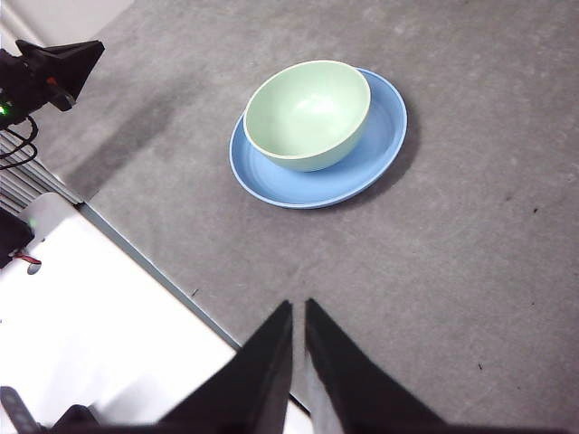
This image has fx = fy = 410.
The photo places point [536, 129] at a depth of 15.7 inches.
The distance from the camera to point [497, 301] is 13.1 inches.
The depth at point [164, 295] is 16.4 inches.
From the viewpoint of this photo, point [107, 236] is 19.1 inches away.
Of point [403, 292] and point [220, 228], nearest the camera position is point [403, 292].
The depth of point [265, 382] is 3.1 inches.
